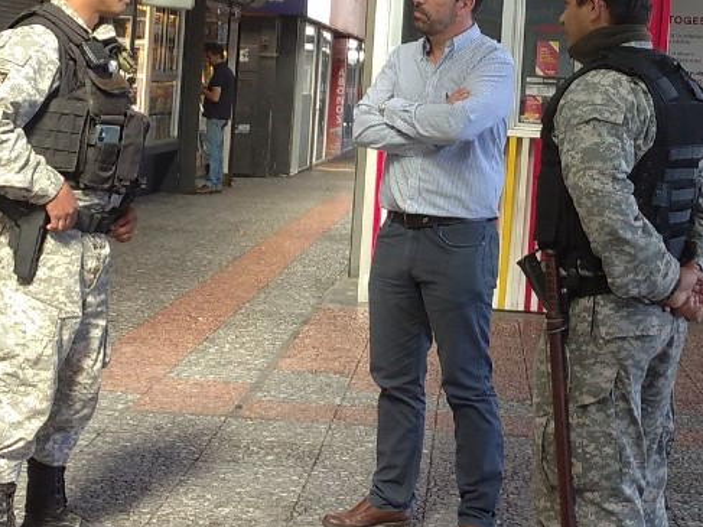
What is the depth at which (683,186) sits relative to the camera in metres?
3.69

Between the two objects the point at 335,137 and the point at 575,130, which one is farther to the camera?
the point at 335,137

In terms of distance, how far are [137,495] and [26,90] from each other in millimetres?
1720

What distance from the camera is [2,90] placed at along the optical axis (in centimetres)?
406

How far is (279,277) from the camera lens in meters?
10.9

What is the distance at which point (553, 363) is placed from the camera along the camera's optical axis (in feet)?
11.8

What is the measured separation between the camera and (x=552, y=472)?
12.1 feet

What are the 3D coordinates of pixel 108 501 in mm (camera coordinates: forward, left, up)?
(5135, 836, -823)

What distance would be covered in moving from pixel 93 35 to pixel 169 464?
1.96m

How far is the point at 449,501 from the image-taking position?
17.4 feet

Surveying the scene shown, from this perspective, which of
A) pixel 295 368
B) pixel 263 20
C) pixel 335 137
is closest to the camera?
pixel 295 368

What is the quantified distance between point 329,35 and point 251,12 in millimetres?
5561

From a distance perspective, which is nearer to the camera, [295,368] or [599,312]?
[599,312]

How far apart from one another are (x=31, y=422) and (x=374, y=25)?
5780 millimetres

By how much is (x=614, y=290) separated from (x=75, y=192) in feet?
5.35

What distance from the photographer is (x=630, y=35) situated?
3607 millimetres

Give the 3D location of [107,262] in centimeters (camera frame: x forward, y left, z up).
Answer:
(444, 73, 0)

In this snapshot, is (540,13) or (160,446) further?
(540,13)

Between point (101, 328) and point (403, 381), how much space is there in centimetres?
99

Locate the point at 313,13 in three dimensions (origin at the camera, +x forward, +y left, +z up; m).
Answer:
(23.64, 0.60, 4.02)

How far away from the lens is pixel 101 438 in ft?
19.6

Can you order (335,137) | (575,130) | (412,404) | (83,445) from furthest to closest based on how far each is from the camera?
1. (335,137)
2. (83,445)
3. (412,404)
4. (575,130)

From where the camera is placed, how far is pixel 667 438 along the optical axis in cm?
387
